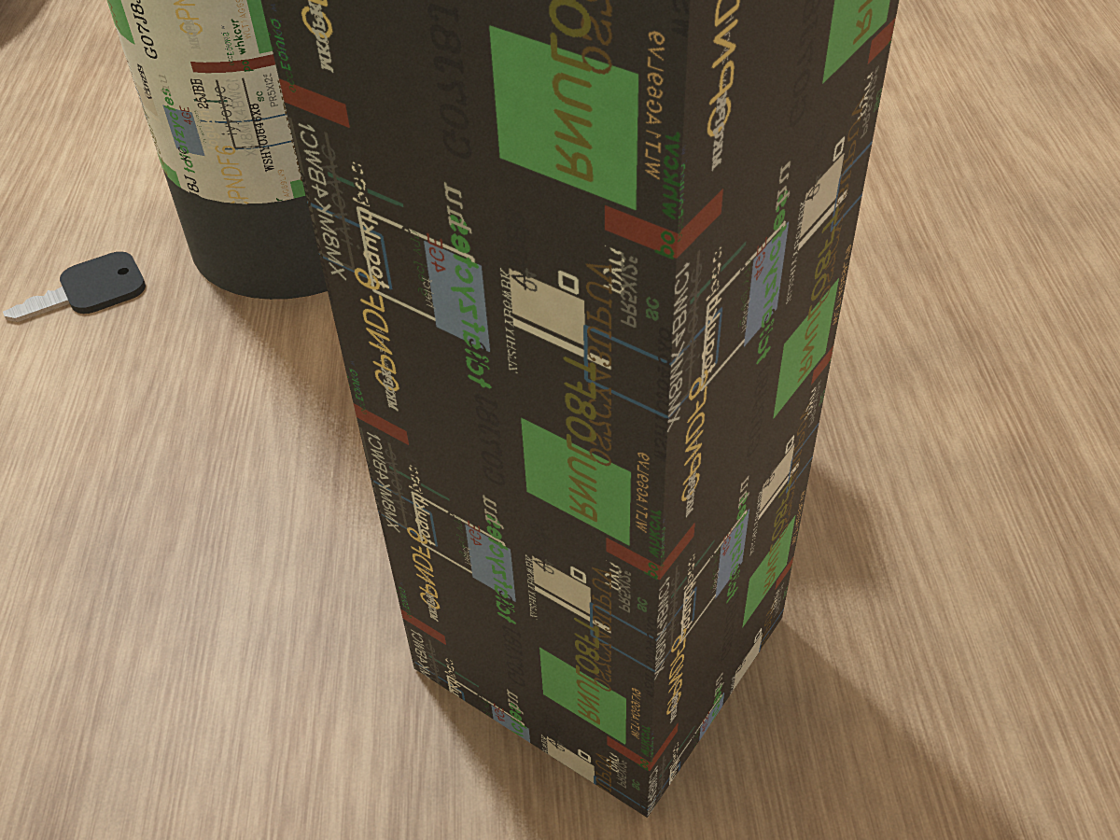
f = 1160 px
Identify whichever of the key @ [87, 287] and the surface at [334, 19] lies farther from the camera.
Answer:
The key @ [87, 287]
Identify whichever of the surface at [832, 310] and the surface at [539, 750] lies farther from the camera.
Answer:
The surface at [539, 750]
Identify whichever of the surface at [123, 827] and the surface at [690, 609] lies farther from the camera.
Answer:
The surface at [123, 827]
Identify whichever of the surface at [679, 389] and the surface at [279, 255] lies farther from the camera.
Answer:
The surface at [279, 255]
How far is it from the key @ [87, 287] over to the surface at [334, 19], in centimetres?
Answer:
27.7 cm
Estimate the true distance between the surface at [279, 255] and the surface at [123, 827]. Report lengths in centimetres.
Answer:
18.9 cm
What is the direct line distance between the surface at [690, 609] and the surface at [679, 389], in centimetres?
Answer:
6.9 cm
